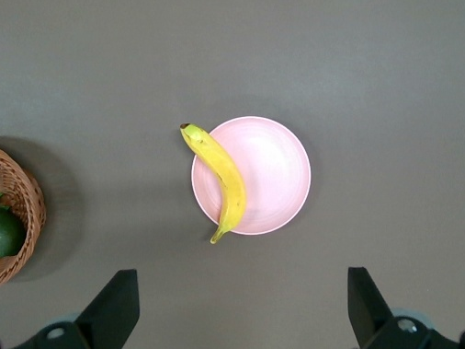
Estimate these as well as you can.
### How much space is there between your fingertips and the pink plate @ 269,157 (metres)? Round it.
Approximately 0.45 m

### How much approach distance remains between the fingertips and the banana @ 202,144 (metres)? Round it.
Approximately 0.39 m

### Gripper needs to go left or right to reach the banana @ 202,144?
Left

